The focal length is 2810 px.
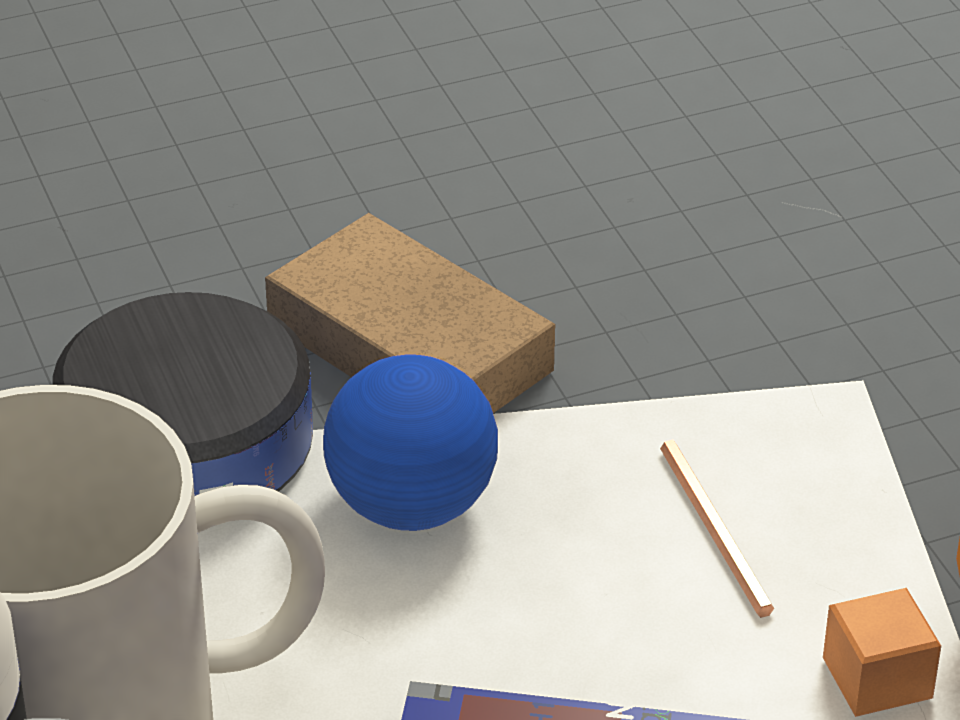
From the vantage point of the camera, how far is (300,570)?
822mm

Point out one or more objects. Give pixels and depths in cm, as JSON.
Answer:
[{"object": "cube", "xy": [881, 651], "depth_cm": 84.3}]

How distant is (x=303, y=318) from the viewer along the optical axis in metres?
0.979

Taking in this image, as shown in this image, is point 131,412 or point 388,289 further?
point 388,289

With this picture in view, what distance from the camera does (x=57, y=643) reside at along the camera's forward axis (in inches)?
29.93

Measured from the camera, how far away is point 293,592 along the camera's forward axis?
2.720ft

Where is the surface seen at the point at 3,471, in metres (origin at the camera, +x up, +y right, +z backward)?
(-0.033, -0.140, -0.828)

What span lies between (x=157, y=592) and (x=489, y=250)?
0.970 ft

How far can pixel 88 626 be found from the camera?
2.493 feet

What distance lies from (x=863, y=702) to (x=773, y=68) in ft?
1.141

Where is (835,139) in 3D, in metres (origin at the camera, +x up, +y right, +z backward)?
(0.085, 0.137, -1.086)

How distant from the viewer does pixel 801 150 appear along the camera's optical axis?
1080 millimetres

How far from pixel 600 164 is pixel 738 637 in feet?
0.827

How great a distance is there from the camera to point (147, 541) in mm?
840

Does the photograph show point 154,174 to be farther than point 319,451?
Yes

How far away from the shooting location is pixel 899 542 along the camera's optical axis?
91.5cm

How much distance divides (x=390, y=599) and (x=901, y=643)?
0.163 meters
